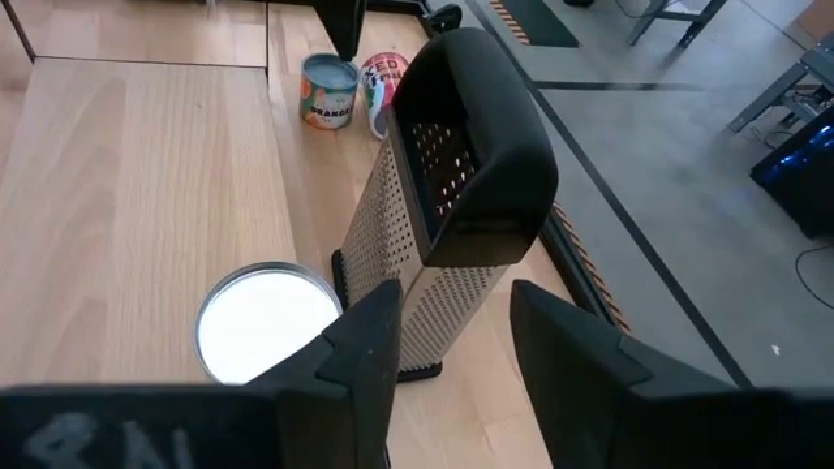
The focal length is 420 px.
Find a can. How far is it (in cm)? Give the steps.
Position in the image: (329, 73)
Edge pixels: (325, 128), (331, 55)
Apparent span = √((331 − 325)² + (128 − 55)²) = 73 px
True span ≈ 8.0 cm
Distance from the camera = focal length × true span / apparent span = 420 × 8.0 / 73 = 46.0 cm
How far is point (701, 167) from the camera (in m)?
2.22
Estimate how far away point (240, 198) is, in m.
0.35
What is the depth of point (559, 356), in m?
0.08
